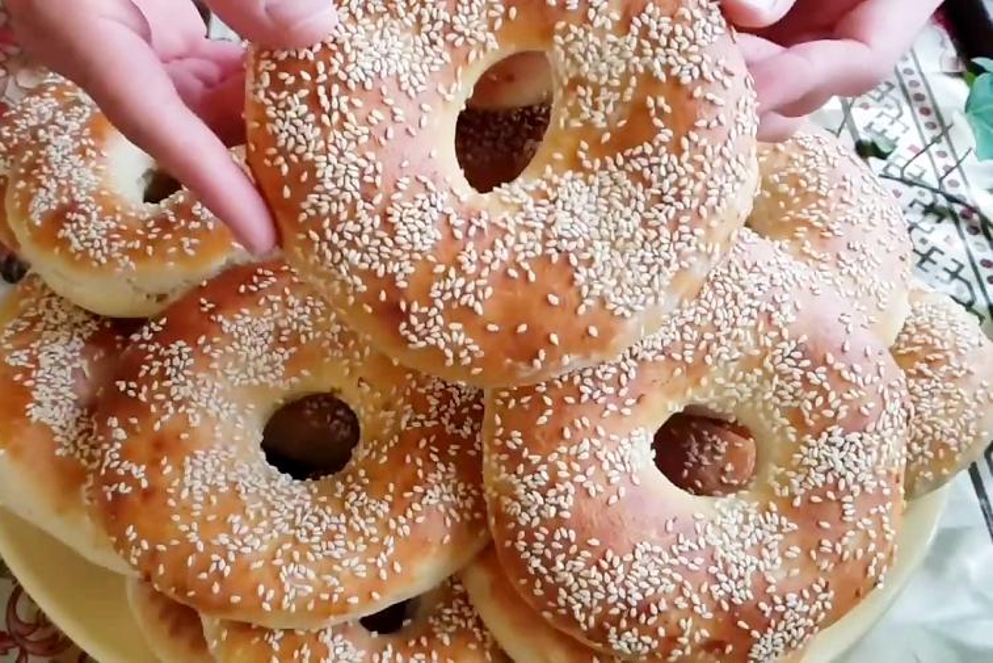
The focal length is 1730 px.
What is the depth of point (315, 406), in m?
0.610
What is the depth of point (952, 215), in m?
0.811
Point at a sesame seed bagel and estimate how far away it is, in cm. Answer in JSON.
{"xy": [256, 507], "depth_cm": 55.9}
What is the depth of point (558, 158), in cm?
50.4
